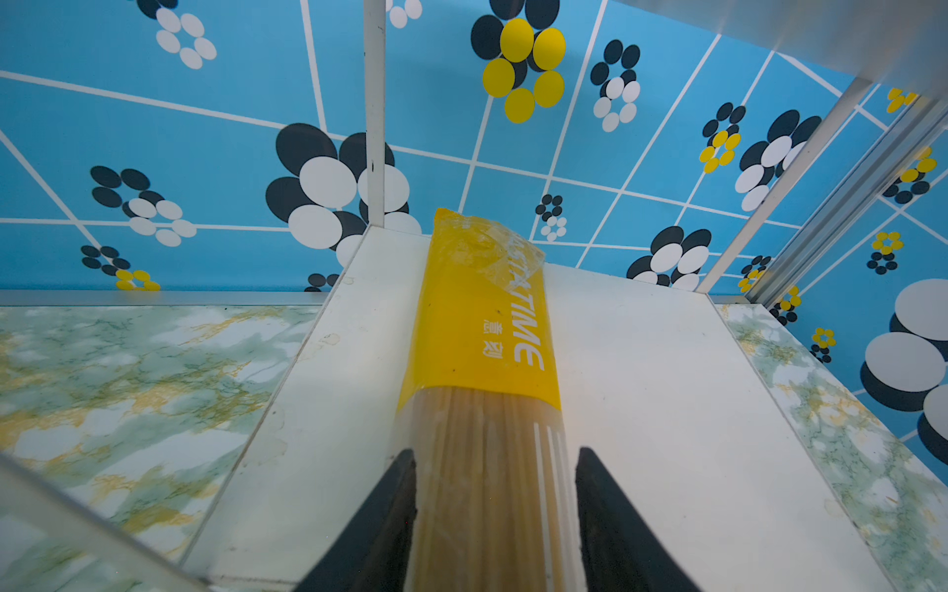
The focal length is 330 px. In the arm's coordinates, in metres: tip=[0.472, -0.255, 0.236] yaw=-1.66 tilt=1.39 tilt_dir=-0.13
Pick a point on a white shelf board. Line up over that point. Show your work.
White shelf board: at (669, 405)
Spot straight below the gripper: (475, 503)
Gap right in the picture ≈ 0.120 m
Gap up in the picture ≈ 0.067 m
Picture right, in the arm's axes = (cos(yaw), sin(yaw)) = (cos(-1.66), sin(-1.66)) = (-0.089, -0.996)
Picture up, in the arm's axes = (-sin(yaw), cos(yaw)) = (0.996, -0.089)
Move = gap right × picture right + gap up × picture up = 0.120 × (-0.089, -0.996) + 0.067 × (0.996, -0.089) = (0.056, -0.125) m
New position = tip + move = (0.472, -0.255) + (0.056, -0.125) = (0.528, -0.380) m
Distance to move = √(0.056² + (-0.125)²) = 0.137 m
Lined up before the move (within 0.02 m)? 0.137 ≥ 0.02, so no
